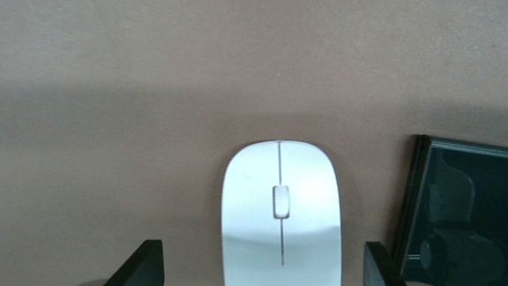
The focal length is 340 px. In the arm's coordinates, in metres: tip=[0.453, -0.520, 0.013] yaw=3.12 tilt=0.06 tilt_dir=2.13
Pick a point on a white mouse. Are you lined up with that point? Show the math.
White mouse: pixel (282, 238)
Going straight down, the gripper lands at: (263, 261)
Offset right in the image ~ 0.009 m
Offset up in the image ~ 0.013 m
Image right, in the arm's axes = (cos(yaw), sin(yaw)) = (cos(3.12), sin(3.12)) = (-1.000, 0.022)
Image up, in the arm's axes = (-sin(yaw), cos(yaw)) = (-0.022, -1.000)
Move = offset right * image right + offset up * image up = 0.009 * (-1.000, 0.022) + 0.013 * (-0.022, -1.000) = (-0.009, -0.013) m
Goal = tip + move = (0.453, -0.520) + (-0.009, -0.013) = (0.444, -0.533) m
Length of the move = sqrt((-0.009)**2 + (-0.013)**2) = 0.016 m
Lined up (within 0.02 m)? 0.016 < 0.02, so yes
